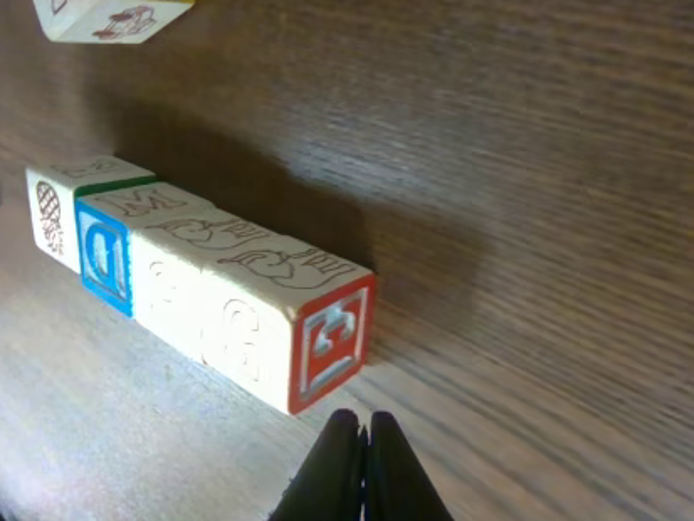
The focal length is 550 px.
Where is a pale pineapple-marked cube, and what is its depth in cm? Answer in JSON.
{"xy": [116, 212], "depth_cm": 15.4}
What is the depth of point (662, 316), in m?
0.099
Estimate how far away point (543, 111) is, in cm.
10.3
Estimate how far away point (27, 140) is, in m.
0.241
